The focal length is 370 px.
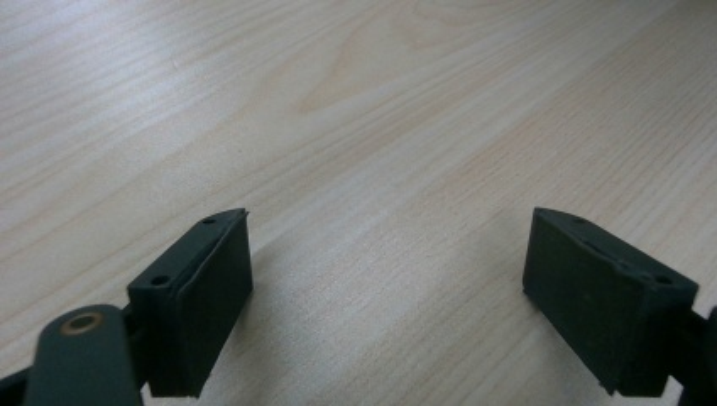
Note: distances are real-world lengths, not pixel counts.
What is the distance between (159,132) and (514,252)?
0.409ft

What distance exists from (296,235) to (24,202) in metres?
0.09

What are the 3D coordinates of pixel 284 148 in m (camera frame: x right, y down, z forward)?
(-0.025, -0.019, 0.126)

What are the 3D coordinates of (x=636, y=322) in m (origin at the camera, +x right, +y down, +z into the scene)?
(0.044, 0.019, 0.056)

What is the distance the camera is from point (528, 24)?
0.521ft

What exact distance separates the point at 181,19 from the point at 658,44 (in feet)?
0.67

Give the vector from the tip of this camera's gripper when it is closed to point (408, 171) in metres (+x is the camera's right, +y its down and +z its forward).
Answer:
(0.006, -0.017, 0.008)

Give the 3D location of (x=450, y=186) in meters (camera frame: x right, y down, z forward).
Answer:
(0.030, -0.005, 0.118)

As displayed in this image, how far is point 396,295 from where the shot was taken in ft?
0.33

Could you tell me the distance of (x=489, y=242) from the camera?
108 mm

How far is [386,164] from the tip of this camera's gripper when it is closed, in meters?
0.02

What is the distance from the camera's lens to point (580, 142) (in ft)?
0.41

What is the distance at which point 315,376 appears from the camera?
9.1 centimetres

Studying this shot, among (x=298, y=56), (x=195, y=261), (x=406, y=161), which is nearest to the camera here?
(x=195, y=261)

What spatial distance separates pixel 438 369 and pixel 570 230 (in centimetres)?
4.7

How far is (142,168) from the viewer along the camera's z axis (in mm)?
122

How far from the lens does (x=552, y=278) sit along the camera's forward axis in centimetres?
7.7

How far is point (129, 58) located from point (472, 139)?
139mm

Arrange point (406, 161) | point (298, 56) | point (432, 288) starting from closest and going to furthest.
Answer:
point (432, 288) < point (406, 161) < point (298, 56)

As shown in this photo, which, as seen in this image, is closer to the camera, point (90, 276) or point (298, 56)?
point (90, 276)

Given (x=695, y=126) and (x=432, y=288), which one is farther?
(x=695, y=126)

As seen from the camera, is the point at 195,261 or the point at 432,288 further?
the point at 432,288

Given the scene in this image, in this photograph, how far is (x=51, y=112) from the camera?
134 millimetres

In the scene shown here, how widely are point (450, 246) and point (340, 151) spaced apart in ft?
0.16

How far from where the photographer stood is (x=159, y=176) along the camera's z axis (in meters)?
0.12

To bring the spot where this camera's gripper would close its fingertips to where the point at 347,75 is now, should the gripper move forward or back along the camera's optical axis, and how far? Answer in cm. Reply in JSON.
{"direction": "forward", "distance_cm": 3.0}

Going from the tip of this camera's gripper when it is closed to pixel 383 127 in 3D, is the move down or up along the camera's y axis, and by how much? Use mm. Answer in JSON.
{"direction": "up", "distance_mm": 33}
